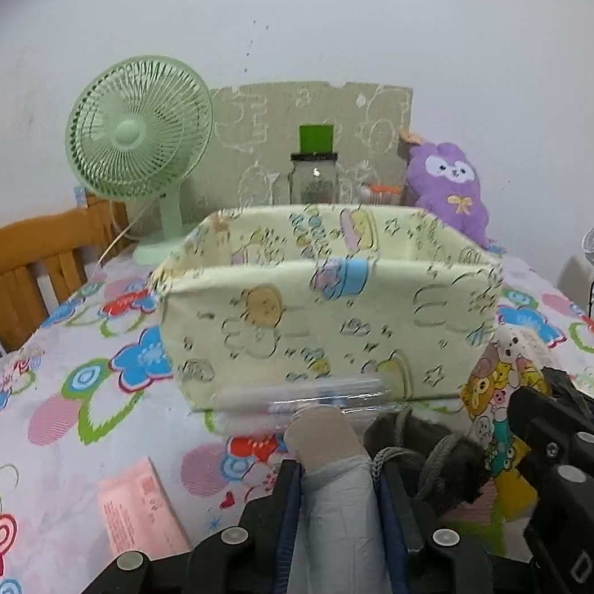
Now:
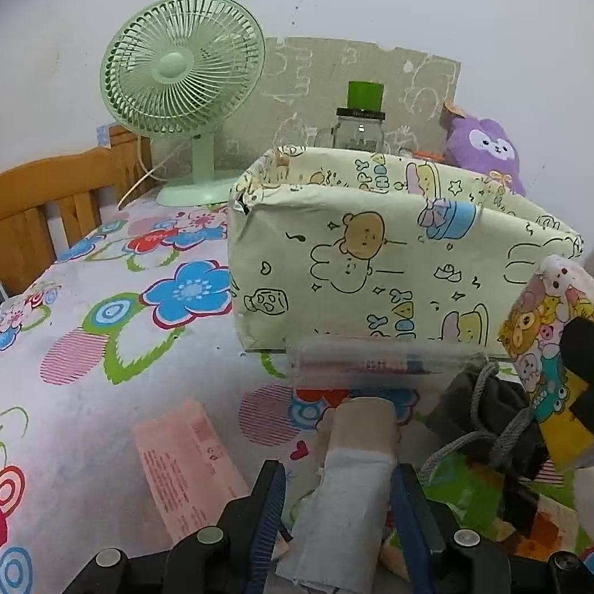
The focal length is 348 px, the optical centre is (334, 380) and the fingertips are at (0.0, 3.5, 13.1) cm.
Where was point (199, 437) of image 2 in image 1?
[145, 491]
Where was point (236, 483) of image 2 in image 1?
[170, 529]
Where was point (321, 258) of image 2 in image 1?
[232, 330]
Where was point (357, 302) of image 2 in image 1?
[274, 364]
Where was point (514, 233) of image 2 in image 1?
[416, 279]
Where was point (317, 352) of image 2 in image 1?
[243, 412]
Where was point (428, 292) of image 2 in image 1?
[339, 347]
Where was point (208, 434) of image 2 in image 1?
[152, 489]
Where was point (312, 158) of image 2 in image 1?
[250, 218]
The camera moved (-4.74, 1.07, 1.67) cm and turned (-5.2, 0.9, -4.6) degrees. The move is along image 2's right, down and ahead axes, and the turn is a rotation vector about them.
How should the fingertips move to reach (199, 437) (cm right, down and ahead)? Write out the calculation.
In image 1: (145, 491)
Lens distortion: too large to triangulate
Estimated depth ≈ 14.7 cm
Right of the camera ≈ -6.1 cm
Down from the camera ≈ 2.5 cm
Offset = (right, down, depth) − fingertips = (-6.1, 2.5, 14.7) − (0.0, 3.5, 13.1) = (-6.1, -1.0, 1.6) cm
Is that point where the fingertips would close? no
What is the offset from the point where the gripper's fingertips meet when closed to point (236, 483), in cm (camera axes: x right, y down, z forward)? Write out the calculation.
In image 1: (170, 529)
Lens distortion: too large to triangulate
Estimated depth ≈ 13.2 cm
Right of the camera ≈ -4.0 cm
Down from the camera ≈ 4.1 cm
Offset = (right, down, depth) − fingertips = (-4.0, 4.1, 13.2) − (0.0, 3.5, 13.1) = (-4.0, 0.6, 0.1) cm
Is that point where the fingertips would close? maybe
